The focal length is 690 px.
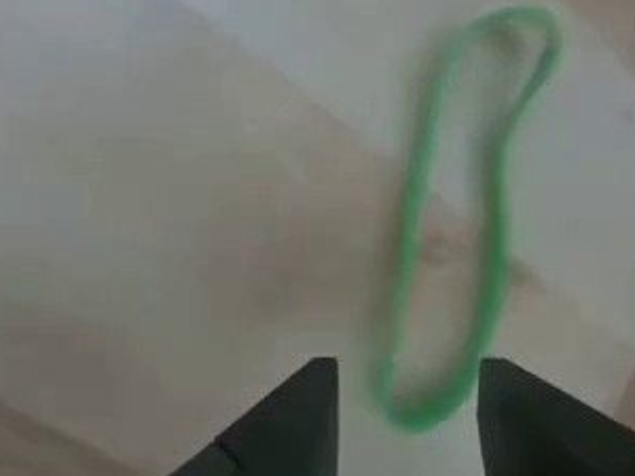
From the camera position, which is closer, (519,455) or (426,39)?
(519,455)

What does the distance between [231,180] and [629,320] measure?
0.295 ft

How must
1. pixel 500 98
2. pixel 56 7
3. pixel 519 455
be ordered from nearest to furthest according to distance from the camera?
1. pixel 519 455
2. pixel 56 7
3. pixel 500 98

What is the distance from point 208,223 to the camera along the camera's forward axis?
0.12 m

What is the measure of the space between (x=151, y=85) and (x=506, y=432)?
7.6 cm

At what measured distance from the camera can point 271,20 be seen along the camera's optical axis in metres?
0.12

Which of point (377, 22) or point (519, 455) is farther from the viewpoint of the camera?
point (377, 22)

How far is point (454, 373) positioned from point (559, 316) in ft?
0.09

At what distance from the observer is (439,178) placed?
0.420 ft

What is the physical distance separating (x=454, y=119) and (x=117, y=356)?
2.87 inches

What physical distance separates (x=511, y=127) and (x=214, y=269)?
6.2cm

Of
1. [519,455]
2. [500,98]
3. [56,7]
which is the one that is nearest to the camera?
[519,455]

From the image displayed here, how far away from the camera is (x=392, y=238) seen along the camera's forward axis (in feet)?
0.42

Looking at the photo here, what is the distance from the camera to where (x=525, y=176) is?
133 millimetres

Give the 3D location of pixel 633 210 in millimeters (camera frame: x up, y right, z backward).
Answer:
(6, 66, -141)

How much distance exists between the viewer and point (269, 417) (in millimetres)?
81

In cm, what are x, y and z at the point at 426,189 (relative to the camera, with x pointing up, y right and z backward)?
(0.9, 2.0, -12.8)

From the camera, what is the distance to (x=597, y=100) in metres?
0.14

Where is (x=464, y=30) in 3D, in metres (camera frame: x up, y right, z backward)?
(0.038, 0.027, -0.126)

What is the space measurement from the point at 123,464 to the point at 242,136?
60 millimetres

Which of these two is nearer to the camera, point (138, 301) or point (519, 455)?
point (519, 455)

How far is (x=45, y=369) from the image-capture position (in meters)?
0.11

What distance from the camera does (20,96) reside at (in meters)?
0.11
